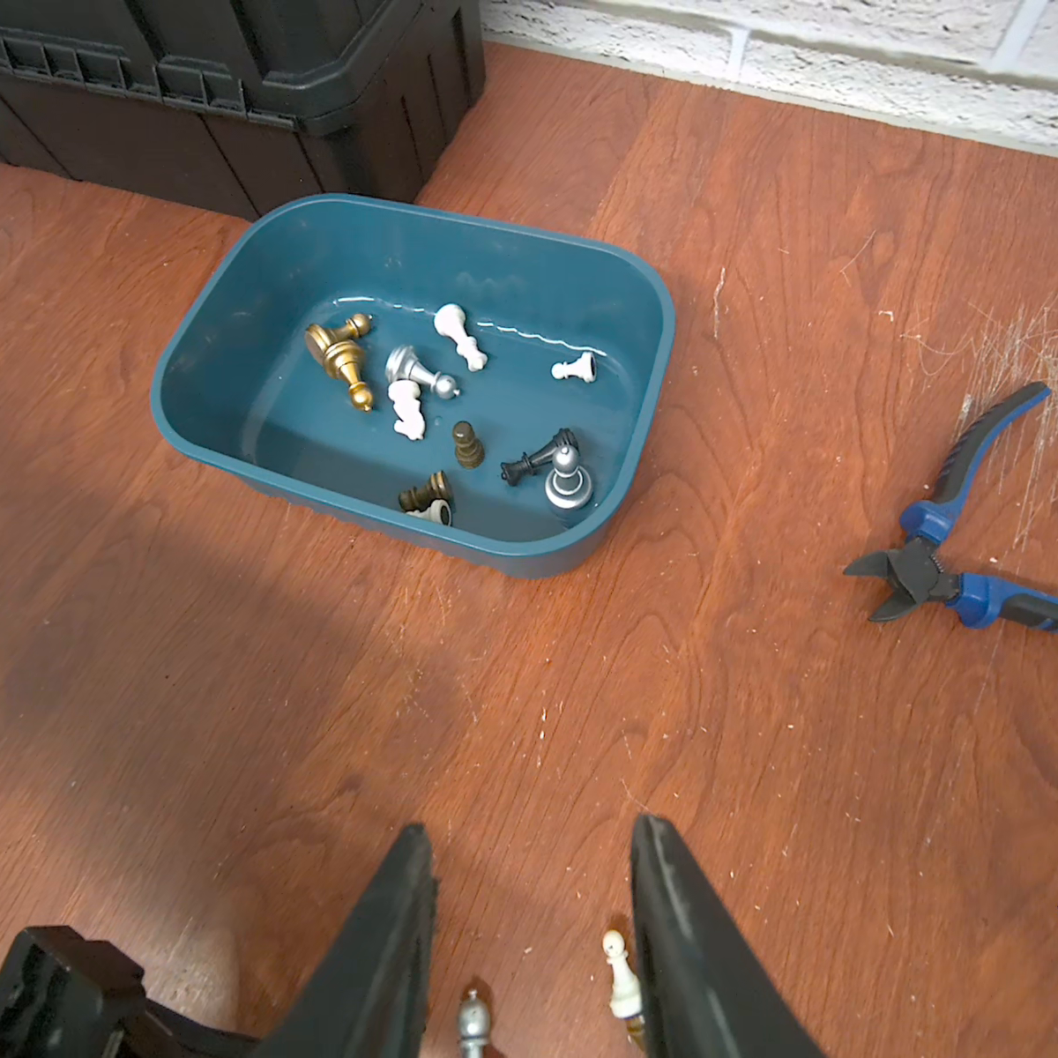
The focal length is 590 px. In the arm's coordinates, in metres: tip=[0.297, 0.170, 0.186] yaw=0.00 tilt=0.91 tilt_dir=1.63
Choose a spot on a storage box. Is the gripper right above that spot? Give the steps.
Storage box: pixel (290, 266)
Going straight down, the gripper lands at: (575, 838)
Offset right in the picture ≈ -0.166 m
Offset up in the picture ≈ 0.286 m
Picture right, in the arm's axes = (cos(yaw), sin(yaw)) = (cos(0.00), sin(0.00)) = (1.000, 0.000)
Picture up, in the arm's axes = (-sin(yaw), cos(yaw)) = (0.000, 1.000)
Move = offset right × picture right + offset up × picture up = -0.166 × (1.000, 0.000) + 0.286 × (0.000, 1.000) = (-0.166, 0.286) m
Target = tip + move = (0.297, 0.170) + (-0.166, 0.286) = (0.131, 0.456) m
Distance to move = √((-0.166)² + 0.286²) = 0.331 m
Lined up (within 0.02 m)? 0.331 ≥ 0.02, so no
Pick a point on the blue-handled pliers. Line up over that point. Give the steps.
Blue-handled pliers: pixel (932, 558)
Going straight down, the gripper lands at: (575, 838)
Offset right in the picture ≈ 0.165 m
Offset up in the picture ≈ 0.109 m
Picture right, in the arm's axes = (cos(yaw), sin(yaw)) = (cos(0.00), sin(0.00)) = (1.000, 0.000)
Picture up, in the arm's axes = (-sin(yaw), cos(yaw)) = (0.000, 1.000)
Move = offset right × picture right + offset up × picture up = 0.165 × (1.000, 0.000) + 0.109 × (0.000, 1.000) = (0.165, 0.109) m
Target = tip + move = (0.297, 0.170) + (0.165, 0.109) = (0.462, 0.279) m
Distance to move = √(0.165² + 0.109²) = 0.198 m
Lined up before the move (within 0.02 m)? 0.198 ≥ 0.02, so no
